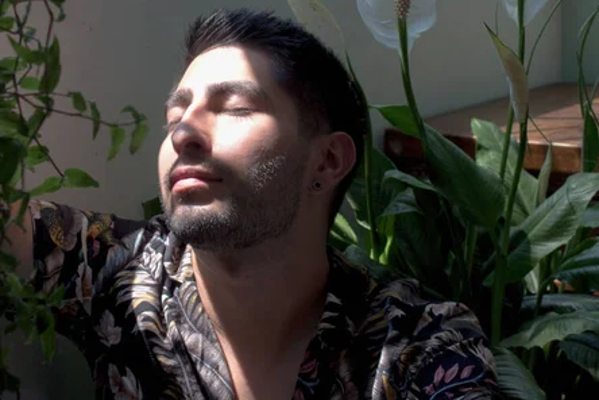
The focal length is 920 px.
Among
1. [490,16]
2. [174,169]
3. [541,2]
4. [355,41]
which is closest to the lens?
[174,169]

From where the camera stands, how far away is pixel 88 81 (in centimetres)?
144

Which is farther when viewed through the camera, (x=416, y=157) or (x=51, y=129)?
(x=416, y=157)

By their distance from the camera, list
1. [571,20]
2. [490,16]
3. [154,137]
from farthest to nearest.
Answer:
[571,20], [490,16], [154,137]

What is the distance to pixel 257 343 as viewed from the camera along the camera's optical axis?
1.15 m

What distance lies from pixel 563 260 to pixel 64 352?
0.82 metres

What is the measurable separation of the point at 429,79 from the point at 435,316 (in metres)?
1.61

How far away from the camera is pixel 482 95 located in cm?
296

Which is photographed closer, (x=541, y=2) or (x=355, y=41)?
(x=541, y=2)

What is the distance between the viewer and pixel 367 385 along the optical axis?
43.1 inches

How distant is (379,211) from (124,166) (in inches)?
17.1

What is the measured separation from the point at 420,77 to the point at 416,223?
3.65ft

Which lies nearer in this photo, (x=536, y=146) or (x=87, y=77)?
(x=87, y=77)

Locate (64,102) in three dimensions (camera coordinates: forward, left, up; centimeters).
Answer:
(139, 35, 15)

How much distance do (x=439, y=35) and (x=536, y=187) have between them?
103cm

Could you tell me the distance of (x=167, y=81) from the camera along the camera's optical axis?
1608 mm

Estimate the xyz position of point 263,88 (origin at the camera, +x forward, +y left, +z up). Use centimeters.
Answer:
(113, 4, 14)

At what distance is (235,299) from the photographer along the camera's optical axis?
1137 millimetres

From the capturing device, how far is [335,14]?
215 cm

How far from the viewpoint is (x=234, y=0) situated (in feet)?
5.90

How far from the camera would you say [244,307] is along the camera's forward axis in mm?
1138

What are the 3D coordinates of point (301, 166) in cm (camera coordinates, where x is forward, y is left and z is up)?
(112, 0, 4)

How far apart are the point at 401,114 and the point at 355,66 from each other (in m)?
0.71
